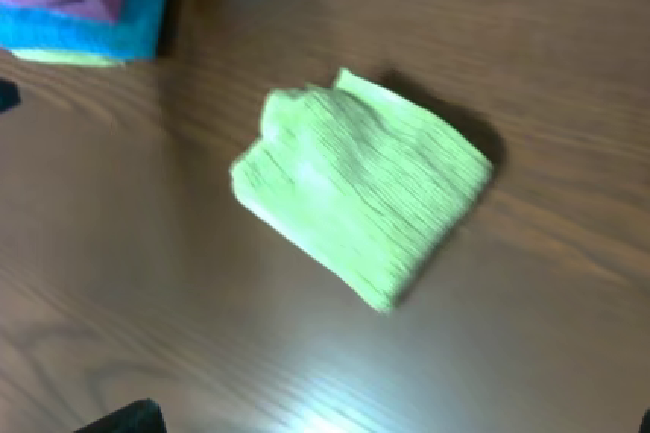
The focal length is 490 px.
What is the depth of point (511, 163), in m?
0.343
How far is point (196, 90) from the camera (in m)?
0.429
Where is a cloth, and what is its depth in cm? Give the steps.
Location: (362, 176)
Endpoints: (266, 103), (441, 240)
Size in the image = √((441 − 266)² + (240 − 103)²) = 222 px
Actual size ≈ 15.4 cm
Depth = focal length × actual size / size in the image = 490 × 15.4 / 222 = 34.0 cm
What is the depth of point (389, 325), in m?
0.354
